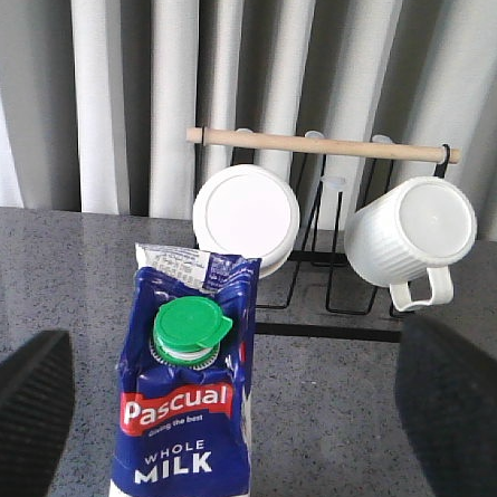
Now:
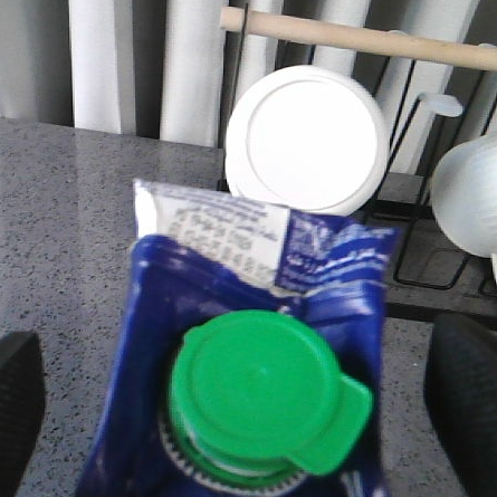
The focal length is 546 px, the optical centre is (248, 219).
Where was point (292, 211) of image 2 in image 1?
[211, 254]
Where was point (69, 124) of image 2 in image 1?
[78, 210]
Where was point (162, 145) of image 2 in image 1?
[151, 221]
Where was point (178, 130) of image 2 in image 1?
[162, 209]
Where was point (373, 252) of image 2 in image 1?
[246, 269]
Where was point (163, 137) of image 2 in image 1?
[151, 215]
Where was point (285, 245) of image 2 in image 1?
[208, 269]
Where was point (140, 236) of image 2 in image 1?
[139, 268]
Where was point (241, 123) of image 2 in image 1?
[201, 205]
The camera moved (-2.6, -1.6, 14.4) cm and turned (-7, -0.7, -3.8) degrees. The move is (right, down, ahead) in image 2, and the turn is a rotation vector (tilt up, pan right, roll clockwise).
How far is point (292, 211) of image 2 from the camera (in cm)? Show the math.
In image 1: (211, 254)
Lens distortion: small
Without the rotation = (211, 254) rotated by (7, 0.7, 3.8) degrees = (218, 185)
Parallax in x = 218 - 292 = -74 px
Pixels from centre = 218 - 248 = -30 px
Depth = (focal length * move right - pixels from centre * move ahead) / parallax = (546 * (-2.6) - (-30) * 14.4) / (-74) = (-1419.6 - (-432)) / (-74) = -987.6 / (-74) = 13.3 cm
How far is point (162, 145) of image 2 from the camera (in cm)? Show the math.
In image 1: (151, 221)
Lens distortion: small
Without the rotation = (151, 221) rotated by (7, 0.7, 3.8) degrees = (159, 148)
Parallax in x = 159 - 162 = -3 px, too small to triangulate
Depth ≈ 52.7 cm
